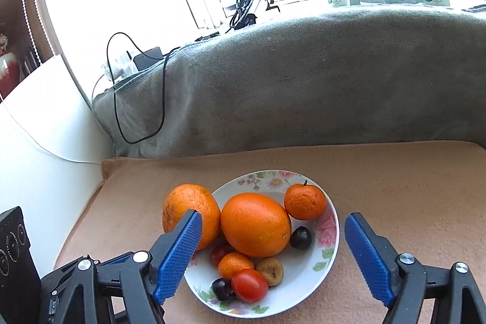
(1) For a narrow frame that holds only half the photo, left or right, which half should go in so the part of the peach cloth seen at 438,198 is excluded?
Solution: Left
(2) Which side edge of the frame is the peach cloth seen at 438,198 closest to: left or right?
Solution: Right
